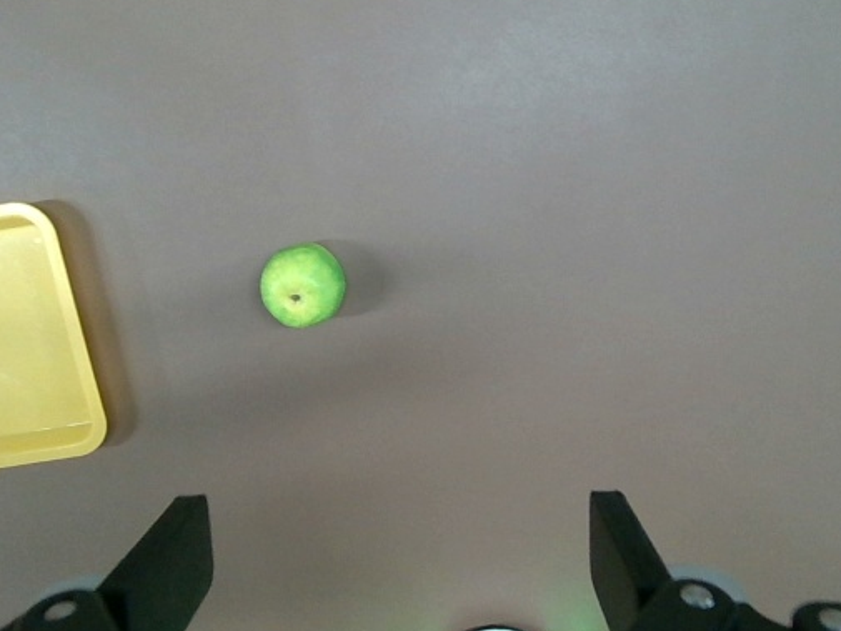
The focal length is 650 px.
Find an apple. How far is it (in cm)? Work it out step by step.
Pixel: (303, 280)
Edges: (261, 296), (344, 275)
Size in pixels = √((344 - 261)² + (296 - 275)²) = 86 px
Physical size ≈ 7.7 cm
Distance from the camera = focal length · physical size / size in pixels = 650 · 7.7 / 86 = 58.2 cm
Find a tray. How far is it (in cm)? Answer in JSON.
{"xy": [0, 377], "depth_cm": 67.4}
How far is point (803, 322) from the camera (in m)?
0.66
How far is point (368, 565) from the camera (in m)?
0.71
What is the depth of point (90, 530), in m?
0.71
